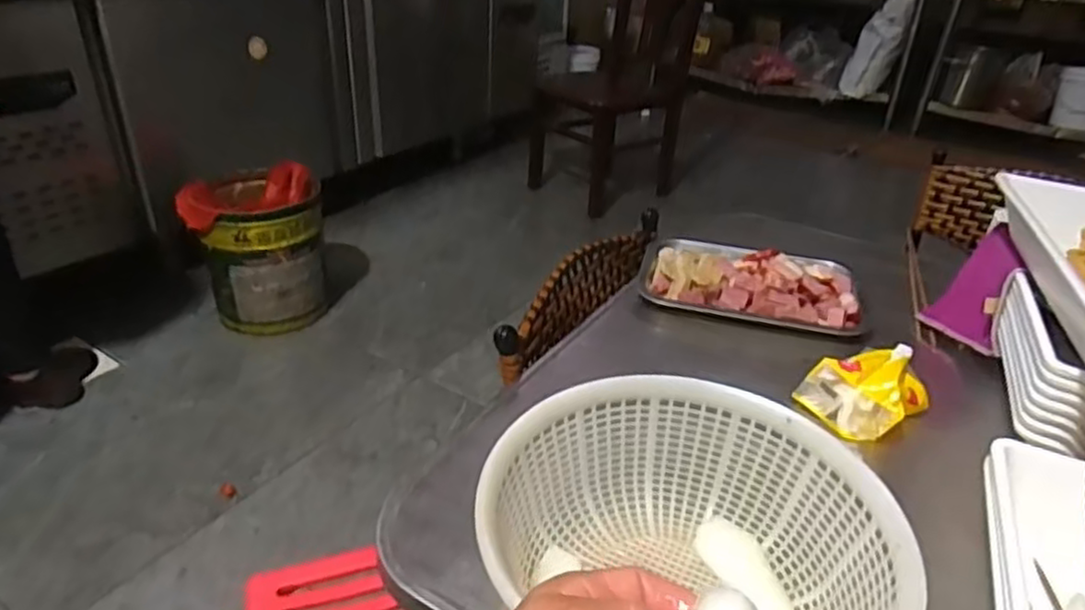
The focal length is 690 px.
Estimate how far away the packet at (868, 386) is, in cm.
63.1
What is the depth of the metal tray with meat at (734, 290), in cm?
83.3
